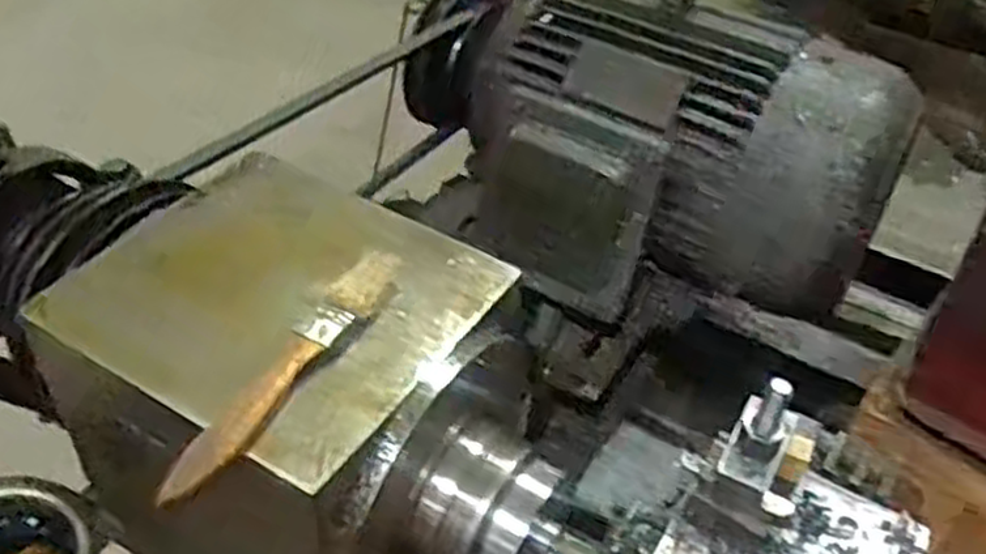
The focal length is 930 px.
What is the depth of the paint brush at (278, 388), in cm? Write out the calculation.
Edges: (394, 255), (162, 505)
Real span across the line of sight ~ 14.3 cm
Span in the image = sqrt((394 - 162)**2 + (505 - 255)**2) = 341 px
Distance from the camera = focal length * real span / span in the image = 930 * 14.3 / 341 = 39.0 cm
